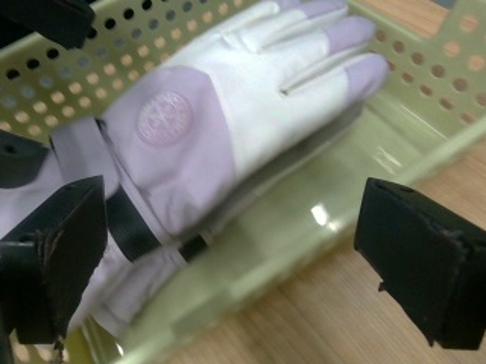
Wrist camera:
The real-world width of the round embossed lilac badge seen at (164, 123) is close to 2.8 centimetres.
